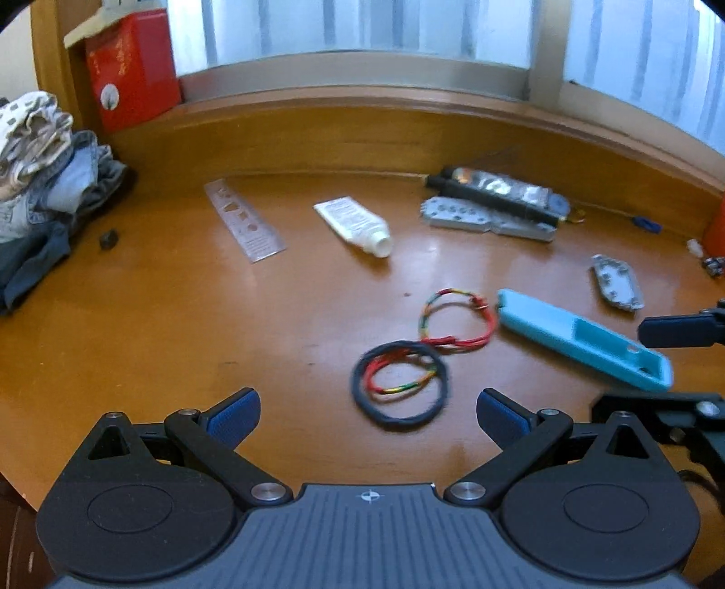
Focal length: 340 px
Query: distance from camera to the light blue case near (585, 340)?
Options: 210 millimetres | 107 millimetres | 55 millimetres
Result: 210 millimetres
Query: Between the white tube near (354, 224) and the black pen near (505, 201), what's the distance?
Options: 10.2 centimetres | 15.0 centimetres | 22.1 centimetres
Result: 15.0 centimetres
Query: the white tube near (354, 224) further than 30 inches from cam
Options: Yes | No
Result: No
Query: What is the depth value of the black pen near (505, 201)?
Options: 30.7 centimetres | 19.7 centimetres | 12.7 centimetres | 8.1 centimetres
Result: 30.7 centimetres
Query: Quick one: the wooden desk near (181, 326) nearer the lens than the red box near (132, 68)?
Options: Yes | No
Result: Yes
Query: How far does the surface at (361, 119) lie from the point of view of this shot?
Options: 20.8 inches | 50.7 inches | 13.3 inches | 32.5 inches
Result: 13.3 inches
